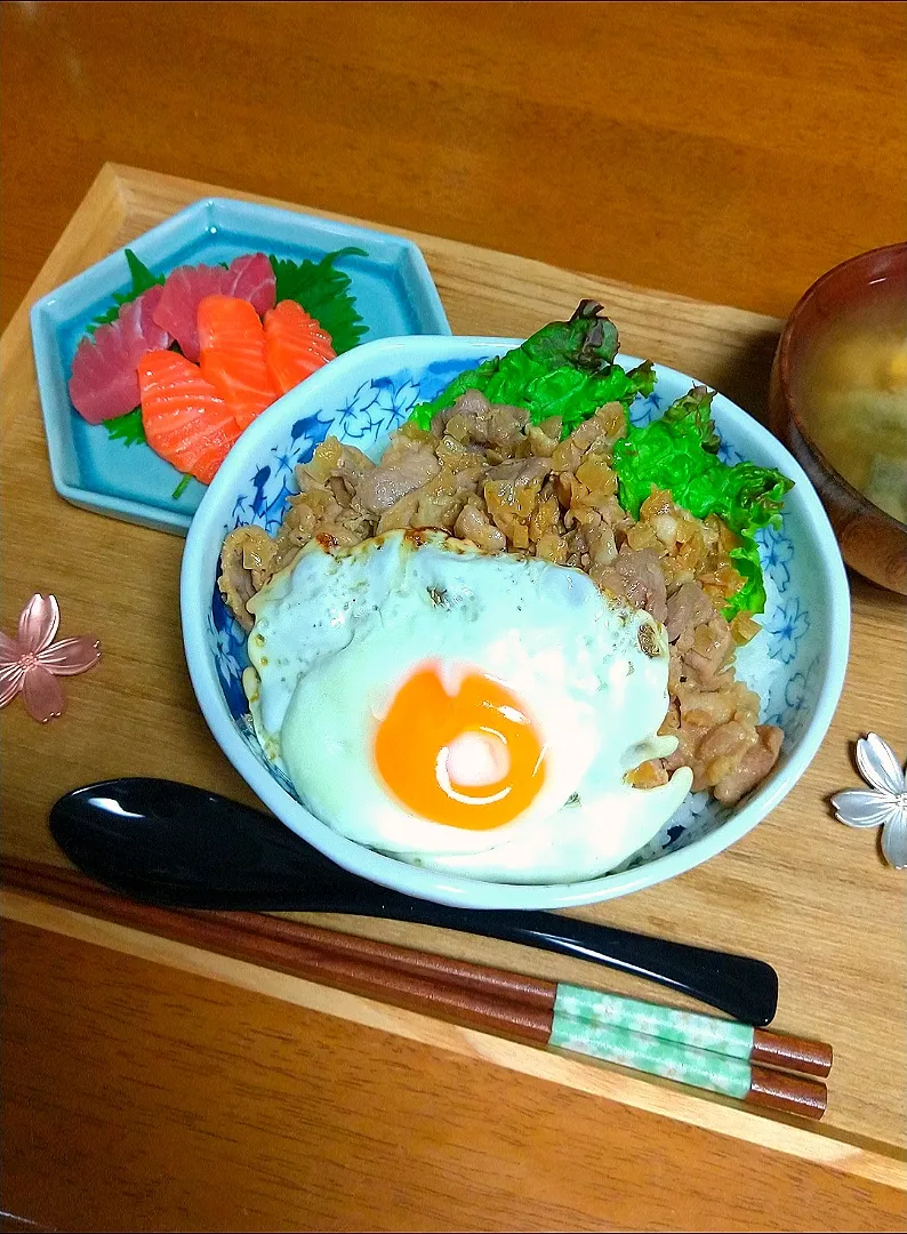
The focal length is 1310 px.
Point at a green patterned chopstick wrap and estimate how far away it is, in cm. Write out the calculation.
Position in the image: (653, 1019)
Opposite edges: (554, 1000), (752, 1042)
Apparent size = √((752 − 554)² + (1042 − 1000)²) = 202 px
Actual size ≈ 4.9 cm
Depth = focal length × actual size ÷ apparent size = 1310 × 4.9 ÷ 202 = 31.8 cm
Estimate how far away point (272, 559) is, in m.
0.316
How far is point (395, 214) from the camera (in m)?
0.446
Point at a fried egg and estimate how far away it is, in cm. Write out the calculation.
Position in the image: (463, 706)
Opposite edges: (256, 625), (685, 795)
Apparent size = √((685 − 256)² + (795 − 625)²) = 461 px
Actual size ≈ 10.3 cm
Depth = focal length × actual size ÷ apparent size = 1310 × 10.3 ÷ 461 = 29.3 cm
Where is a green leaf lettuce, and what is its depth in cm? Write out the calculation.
Position in the image: (703, 482)
Opposite edges: (650, 423), (764, 606)
Apparent size = √((764 − 650)² + (606 − 423)²) = 216 px
Actual size ≈ 5.3 cm
Depth = focal length × actual size ÷ apparent size = 1310 × 5.3 ÷ 216 = 32.1 cm
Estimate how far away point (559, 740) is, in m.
0.291
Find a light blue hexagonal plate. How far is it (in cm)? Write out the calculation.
Position in the image: (198, 242)
Opposite edges: (49, 438), (375, 231)
Apparent size = √((375 − 49)² + (438 − 231)²) = 386 px
Actual size ≈ 12.3 cm
Depth = focal length × actual size ÷ apparent size = 1310 × 12.3 ÷ 386 = 41.7 cm
